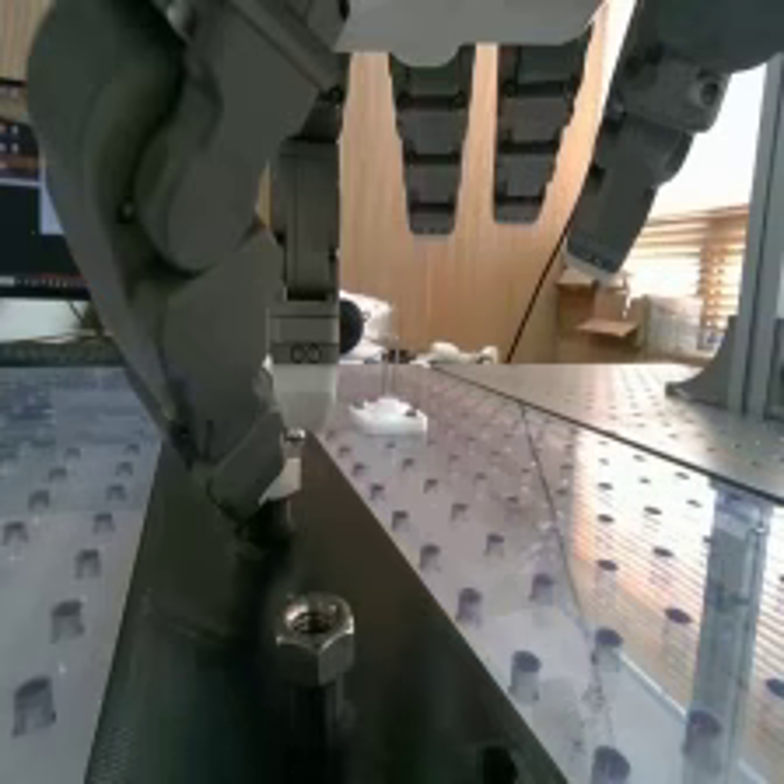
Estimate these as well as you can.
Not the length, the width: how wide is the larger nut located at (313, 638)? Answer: 12mm
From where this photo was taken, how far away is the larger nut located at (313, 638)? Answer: 77mm
